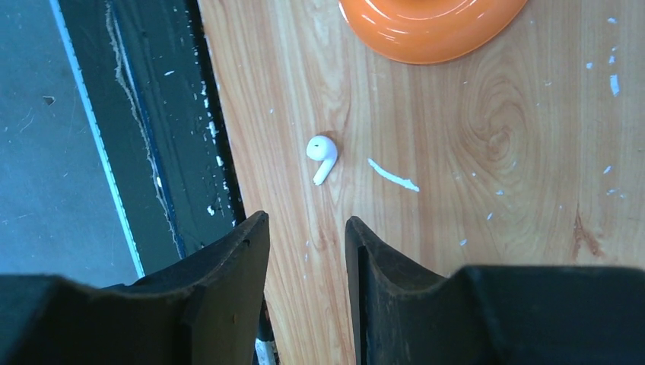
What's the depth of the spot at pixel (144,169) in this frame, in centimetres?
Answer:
26.4cm.
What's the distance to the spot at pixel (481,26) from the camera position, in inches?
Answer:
5.7in.
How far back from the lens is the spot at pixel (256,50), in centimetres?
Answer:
20.1cm.
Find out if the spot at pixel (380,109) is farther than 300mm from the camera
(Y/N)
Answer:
N.
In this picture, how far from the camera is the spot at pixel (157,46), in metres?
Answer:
0.228m.
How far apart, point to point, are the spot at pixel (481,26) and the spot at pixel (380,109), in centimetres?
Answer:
6.1cm.
